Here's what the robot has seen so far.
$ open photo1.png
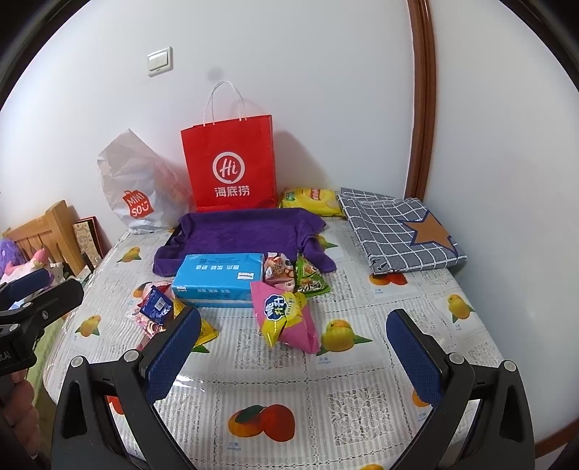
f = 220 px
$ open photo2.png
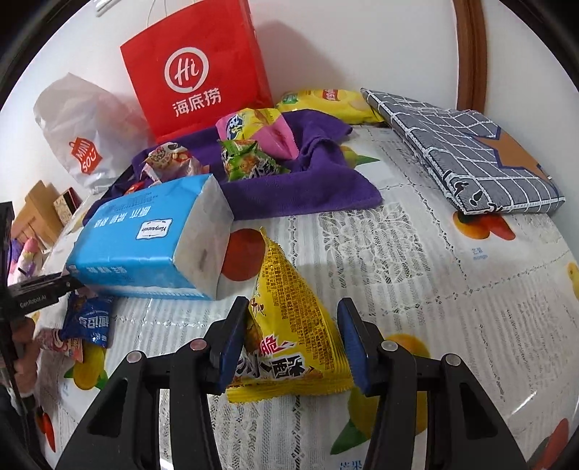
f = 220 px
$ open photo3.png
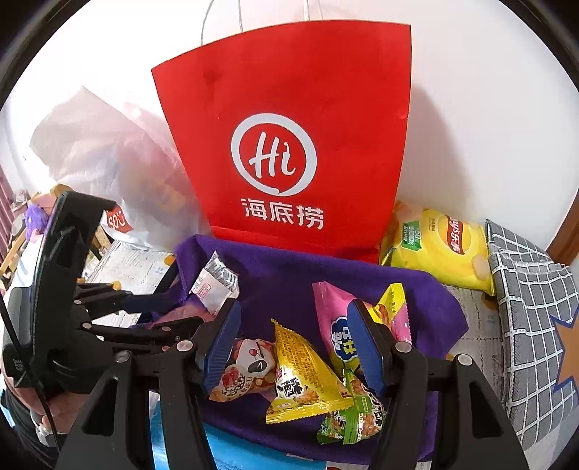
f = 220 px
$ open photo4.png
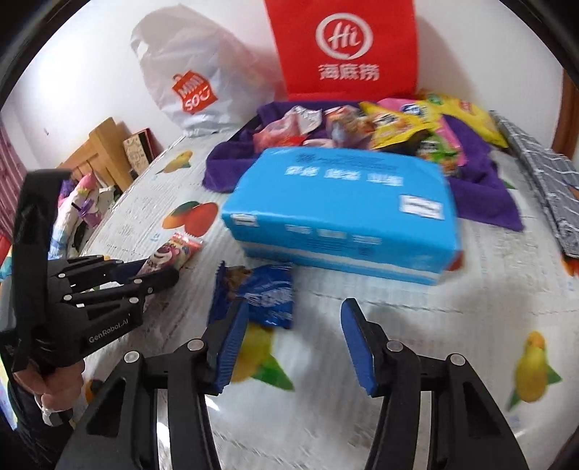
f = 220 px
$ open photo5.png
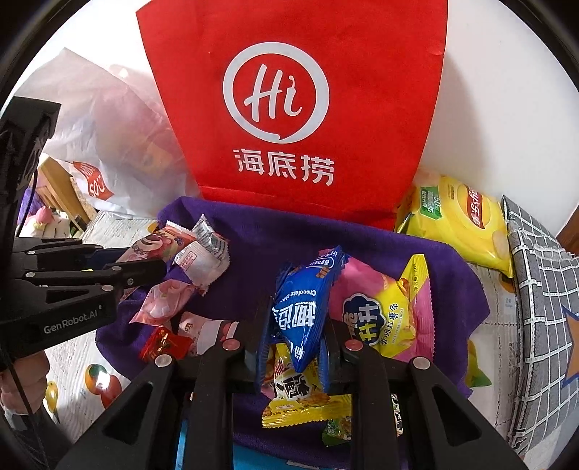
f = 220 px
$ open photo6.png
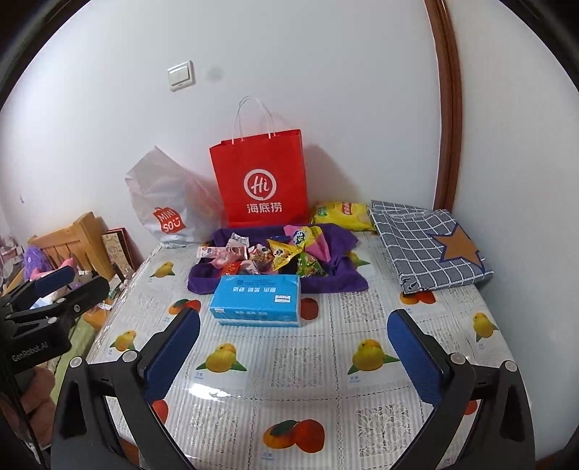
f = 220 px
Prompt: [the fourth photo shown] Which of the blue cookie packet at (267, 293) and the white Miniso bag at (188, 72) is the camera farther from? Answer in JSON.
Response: {"result": "white Miniso bag"}

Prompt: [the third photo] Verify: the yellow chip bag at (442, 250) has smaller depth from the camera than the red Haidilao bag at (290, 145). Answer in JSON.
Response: {"result": false}

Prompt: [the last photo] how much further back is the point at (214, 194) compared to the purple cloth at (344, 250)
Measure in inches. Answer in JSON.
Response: {"result_in": 7.1}

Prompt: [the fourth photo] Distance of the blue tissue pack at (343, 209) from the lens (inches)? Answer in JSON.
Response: {"result_in": 4.9}

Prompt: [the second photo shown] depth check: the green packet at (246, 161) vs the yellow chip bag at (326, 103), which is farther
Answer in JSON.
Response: {"result": "yellow chip bag"}

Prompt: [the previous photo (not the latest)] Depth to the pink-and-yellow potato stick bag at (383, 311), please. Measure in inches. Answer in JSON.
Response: {"result_in": 5.0}

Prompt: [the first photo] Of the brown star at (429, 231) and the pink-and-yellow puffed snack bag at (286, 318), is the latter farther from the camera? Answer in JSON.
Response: {"result": false}

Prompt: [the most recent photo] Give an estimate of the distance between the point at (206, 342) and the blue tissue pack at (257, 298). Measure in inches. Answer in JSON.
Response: {"result_in": 5.3}

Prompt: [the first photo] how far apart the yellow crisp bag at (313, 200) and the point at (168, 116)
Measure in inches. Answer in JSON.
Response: {"result_in": 20.4}

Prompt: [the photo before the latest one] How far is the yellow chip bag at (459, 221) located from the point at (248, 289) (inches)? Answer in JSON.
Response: {"result_in": 9.4}

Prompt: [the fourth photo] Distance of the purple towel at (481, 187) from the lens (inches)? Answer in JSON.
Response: {"result_in": 5.7}

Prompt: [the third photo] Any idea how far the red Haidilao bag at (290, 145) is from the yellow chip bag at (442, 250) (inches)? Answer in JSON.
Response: {"result_in": 8.6}

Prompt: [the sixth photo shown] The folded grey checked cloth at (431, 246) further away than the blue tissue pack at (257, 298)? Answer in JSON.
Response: {"result": true}

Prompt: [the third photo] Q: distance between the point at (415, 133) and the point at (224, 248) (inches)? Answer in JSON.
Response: {"result_in": 11.7}

